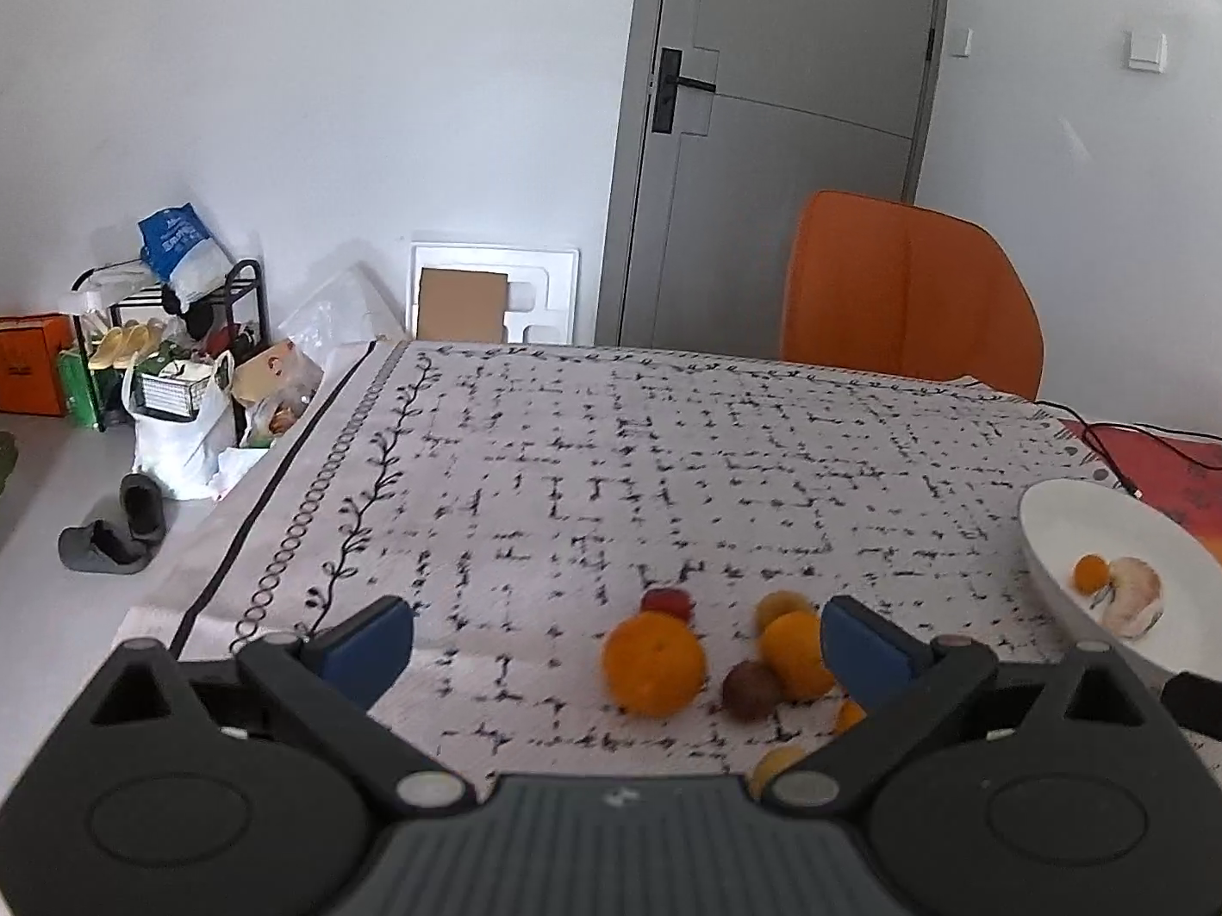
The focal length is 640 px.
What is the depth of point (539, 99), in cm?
148.1
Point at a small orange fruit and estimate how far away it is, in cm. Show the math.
Location: (652, 657)
Edges: (609, 689), (697, 639)
Apparent span = √((697 - 609)² + (689 - 639)²) = 101 px
Physical span ≈ 4.0 cm
Depth = focal length × physical span / apparent span = 640 × 4.0 / 101 = 25.3 cm
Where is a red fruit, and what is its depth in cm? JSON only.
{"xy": [652, 595], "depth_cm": 28.6}
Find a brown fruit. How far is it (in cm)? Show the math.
Location: (753, 688)
Edges: (728, 714), (772, 670)
Apparent span = √((772 - 728)² + (714 - 670)²) = 62 px
Physical span ≈ 2.5 cm
Depth = focal length × physical span / apparent span = 640 × 2.5 / 62 = 25.8 cm
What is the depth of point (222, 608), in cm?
25.3
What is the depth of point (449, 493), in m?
0.362
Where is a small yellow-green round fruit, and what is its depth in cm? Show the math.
Location: (777, 603)
Edges: (754, 619), (804, 595)
Apparent span = √((804 - 754)² + (619 - 595)²) = 55 px
Physical span ≈ 2.6 cm
Depth = focal length × physical span / apparent span = 640 × 2.6 / 55 = 30.3 cm
